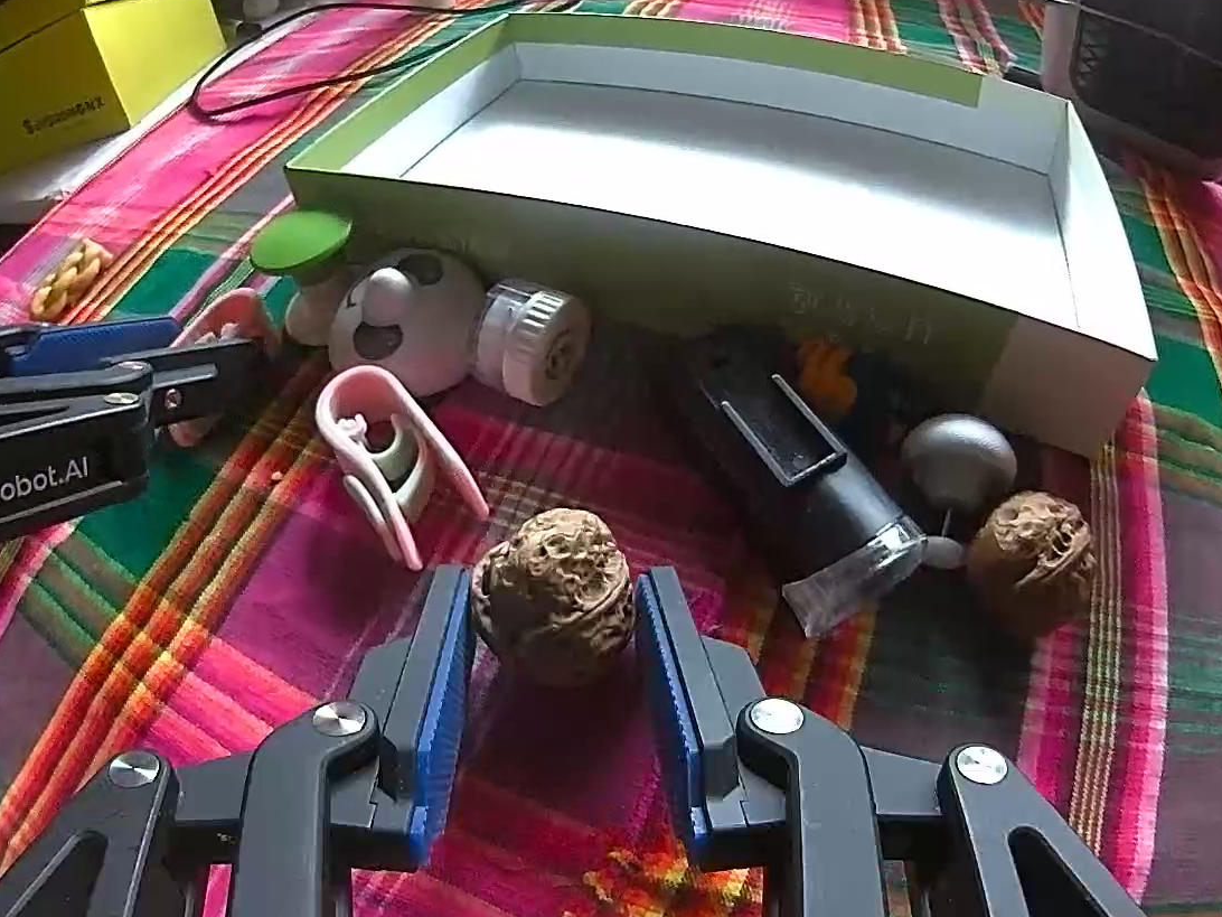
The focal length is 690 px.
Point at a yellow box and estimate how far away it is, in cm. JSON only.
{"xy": [71, 59], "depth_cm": 33.2}
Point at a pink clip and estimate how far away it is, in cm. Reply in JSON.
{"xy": [387, 484], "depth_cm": 13.6}
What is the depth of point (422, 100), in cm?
24.0
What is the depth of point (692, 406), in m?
0.141
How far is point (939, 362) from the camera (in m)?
0.137
